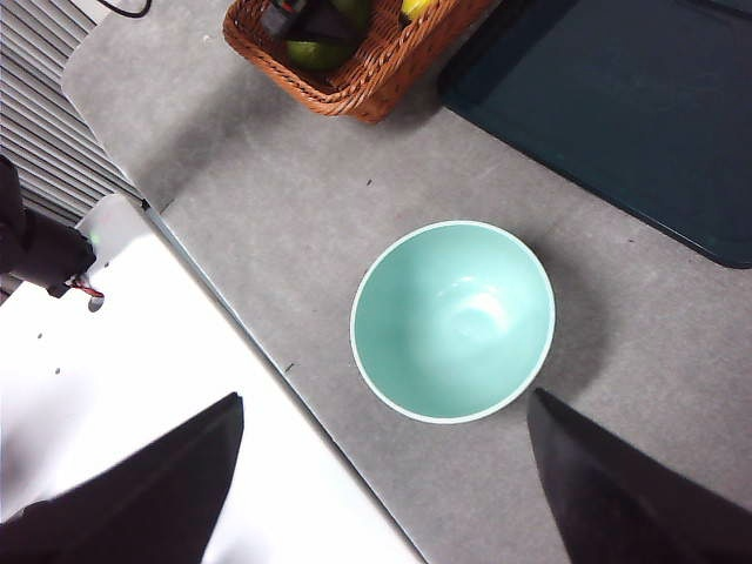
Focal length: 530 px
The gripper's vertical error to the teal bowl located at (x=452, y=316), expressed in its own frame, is 8.1 centimeters down.
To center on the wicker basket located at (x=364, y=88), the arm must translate left.
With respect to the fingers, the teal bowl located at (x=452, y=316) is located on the right.
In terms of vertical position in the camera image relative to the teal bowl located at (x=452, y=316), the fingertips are further down.
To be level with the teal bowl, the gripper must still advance 22.2 centimeters.
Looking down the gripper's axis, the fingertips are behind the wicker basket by 29.9 centimeters.
